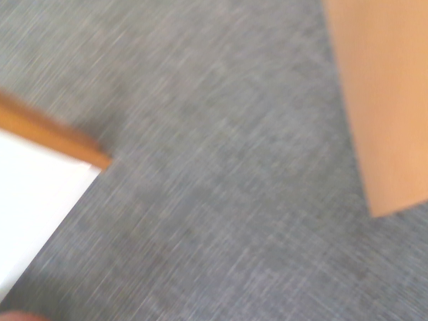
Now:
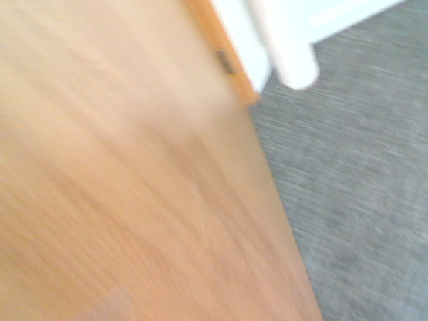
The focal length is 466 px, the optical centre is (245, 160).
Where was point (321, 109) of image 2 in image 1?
out of view
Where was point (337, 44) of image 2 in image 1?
out of view
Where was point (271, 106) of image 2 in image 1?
out of view
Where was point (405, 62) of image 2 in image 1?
out of view
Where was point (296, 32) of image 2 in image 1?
out of view
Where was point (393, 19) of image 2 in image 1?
out of view
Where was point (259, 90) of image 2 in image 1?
out of view
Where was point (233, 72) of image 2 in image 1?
out of view
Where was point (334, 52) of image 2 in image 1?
out of view
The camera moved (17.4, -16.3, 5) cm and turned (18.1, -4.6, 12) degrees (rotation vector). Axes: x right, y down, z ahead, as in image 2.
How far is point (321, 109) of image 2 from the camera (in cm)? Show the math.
Match in image 1: out of view, so can't triangulate
Depth: about 133.8 cm
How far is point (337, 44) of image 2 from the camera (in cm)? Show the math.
Match in image 1: out of view, so can't triangulate
Depth: about 142.8 cm
